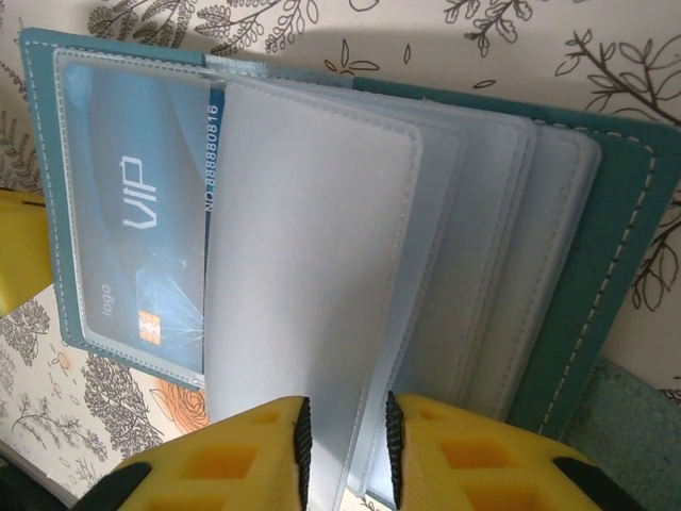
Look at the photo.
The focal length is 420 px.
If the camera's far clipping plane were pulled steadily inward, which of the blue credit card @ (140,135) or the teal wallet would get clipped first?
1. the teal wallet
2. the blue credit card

2

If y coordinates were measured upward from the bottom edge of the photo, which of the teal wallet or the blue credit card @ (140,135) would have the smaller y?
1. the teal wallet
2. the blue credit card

1

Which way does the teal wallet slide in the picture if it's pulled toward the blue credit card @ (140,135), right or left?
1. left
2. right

1

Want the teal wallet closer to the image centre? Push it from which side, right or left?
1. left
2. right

2

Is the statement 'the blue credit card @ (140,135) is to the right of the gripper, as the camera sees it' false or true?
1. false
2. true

1

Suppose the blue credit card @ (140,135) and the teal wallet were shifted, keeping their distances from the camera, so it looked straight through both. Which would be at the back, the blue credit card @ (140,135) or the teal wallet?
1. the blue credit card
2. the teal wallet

1

